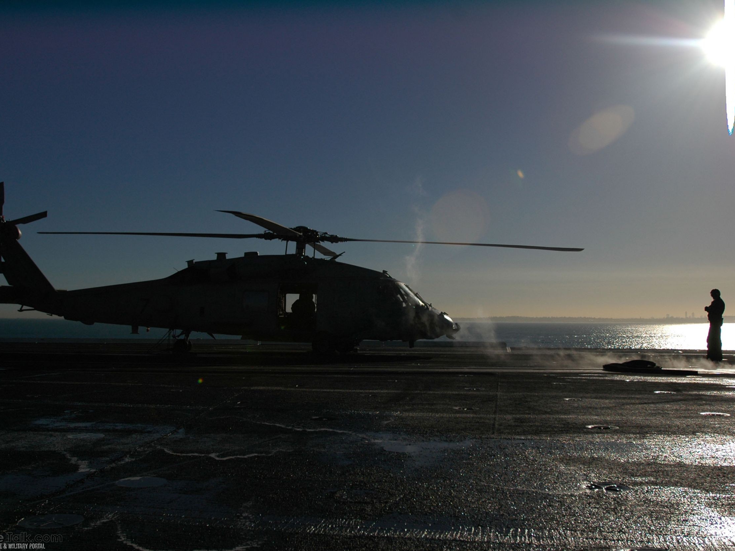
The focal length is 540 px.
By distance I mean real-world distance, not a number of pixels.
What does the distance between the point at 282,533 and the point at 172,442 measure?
301cm

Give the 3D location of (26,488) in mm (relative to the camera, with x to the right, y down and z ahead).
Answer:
(-2902, 1818, 4565)

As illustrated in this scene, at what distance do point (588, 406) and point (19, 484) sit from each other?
7.62 meters

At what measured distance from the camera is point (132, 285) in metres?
21.0

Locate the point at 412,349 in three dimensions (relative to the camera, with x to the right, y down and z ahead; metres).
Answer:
(2.29, 3.75, 27.13)

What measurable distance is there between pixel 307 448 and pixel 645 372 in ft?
37.1

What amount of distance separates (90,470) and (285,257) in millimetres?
15790

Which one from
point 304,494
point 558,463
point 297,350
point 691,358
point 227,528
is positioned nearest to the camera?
point 227,528

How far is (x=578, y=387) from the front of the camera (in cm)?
1077

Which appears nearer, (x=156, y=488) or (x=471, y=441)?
(x=156, y=488)

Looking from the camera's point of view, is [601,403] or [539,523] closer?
[539,523]

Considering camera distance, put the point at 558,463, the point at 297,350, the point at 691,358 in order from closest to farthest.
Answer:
the point at 558,463, the point at 691,358, the point at 297,350

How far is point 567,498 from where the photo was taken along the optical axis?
4.35m

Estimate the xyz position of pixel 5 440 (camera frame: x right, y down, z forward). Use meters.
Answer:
(-4.24, 1.94, 6.29)

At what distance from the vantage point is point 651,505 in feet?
13.8

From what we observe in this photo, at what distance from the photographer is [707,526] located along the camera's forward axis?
380 centimetres

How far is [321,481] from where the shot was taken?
4799 millimetres

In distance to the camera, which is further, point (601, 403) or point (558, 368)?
point (558, 368)

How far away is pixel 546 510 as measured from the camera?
4.10 m

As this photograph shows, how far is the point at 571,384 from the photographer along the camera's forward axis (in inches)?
445

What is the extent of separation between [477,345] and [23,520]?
28.0 metres

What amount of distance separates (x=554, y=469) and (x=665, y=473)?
0.99m

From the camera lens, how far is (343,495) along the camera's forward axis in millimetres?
4436
